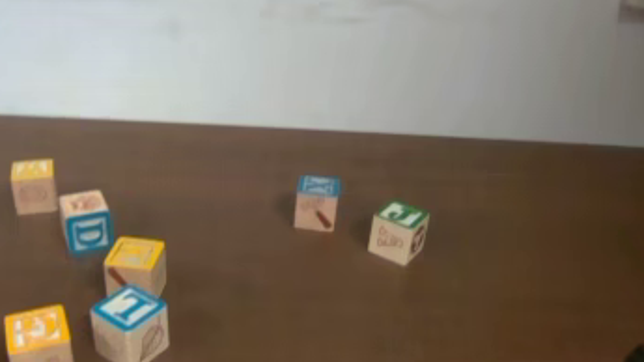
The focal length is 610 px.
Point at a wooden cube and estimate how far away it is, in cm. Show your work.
Pixel: (38, 327)
Edges: (8, 356), (70, 344)
Apparent size = √((70 - 8)² + (356 - 344)²) = 63 px
True size ≈ 3.0 cm
Depth = focal length · true size / apparent size = 610 · 3.0 / 63 = 29.0 cm
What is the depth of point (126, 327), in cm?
31.5
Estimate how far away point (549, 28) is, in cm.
58.9
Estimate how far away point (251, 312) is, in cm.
37.8
